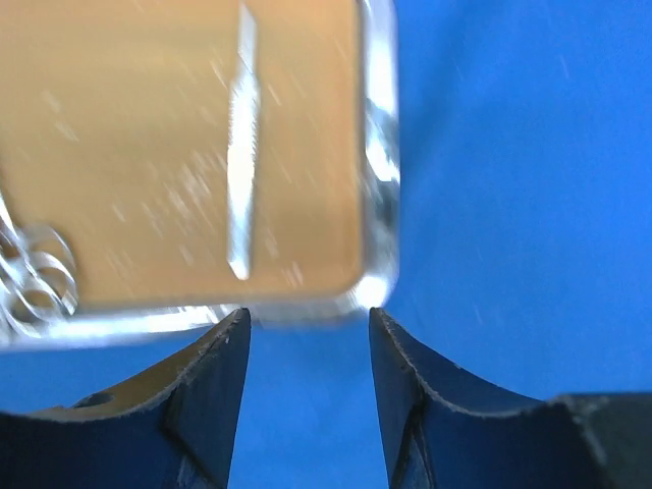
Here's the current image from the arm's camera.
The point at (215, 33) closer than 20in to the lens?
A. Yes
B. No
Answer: A. Yes
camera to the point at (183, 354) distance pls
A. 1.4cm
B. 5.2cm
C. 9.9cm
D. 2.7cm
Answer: C. 9.9cm
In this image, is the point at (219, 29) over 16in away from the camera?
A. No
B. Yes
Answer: A. No
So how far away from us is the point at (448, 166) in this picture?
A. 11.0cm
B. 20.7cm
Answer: B. 20.7cm
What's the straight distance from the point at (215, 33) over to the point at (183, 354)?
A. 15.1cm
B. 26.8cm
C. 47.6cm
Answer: A. 15.1cm
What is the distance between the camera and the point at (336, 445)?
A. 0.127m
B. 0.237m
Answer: B. 0.237m
